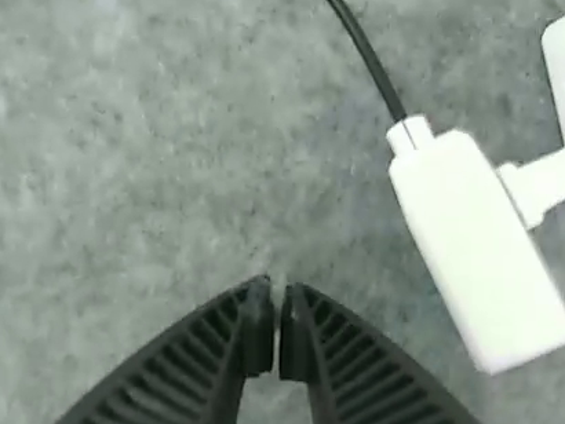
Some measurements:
The surface at (166,50) and the long white plug @ (480,255): which of them is farther from the lens?
=> The surface at (166,50)
What's the depth to the surface at (4,364)? Roughly is fine.
=> About 14 centimetres
Which has the lower depth value, the surface at (124,35) or the surface at (524,218)?
=> The surface at (524,218)
Say the depth of the surface at (401,269). Roughly is fine.
=> About 15 centimetres
